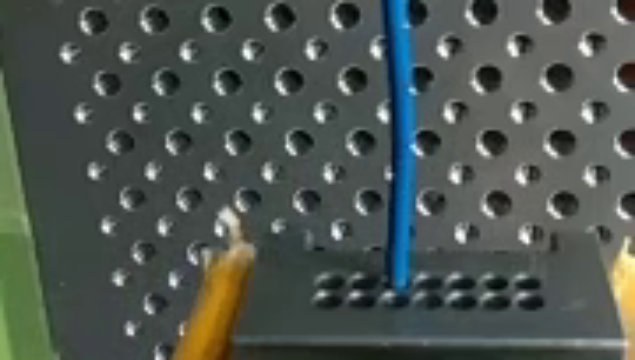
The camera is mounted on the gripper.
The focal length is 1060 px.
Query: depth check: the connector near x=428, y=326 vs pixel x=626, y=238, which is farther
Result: pixel x=626, y=238
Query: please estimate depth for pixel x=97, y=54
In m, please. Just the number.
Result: 0.334
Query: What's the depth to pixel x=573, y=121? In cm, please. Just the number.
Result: 29.8
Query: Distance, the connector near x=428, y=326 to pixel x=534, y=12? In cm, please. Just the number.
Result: 19.6
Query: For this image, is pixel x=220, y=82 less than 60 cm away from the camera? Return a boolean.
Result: True
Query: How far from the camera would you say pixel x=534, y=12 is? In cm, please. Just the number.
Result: 28.8
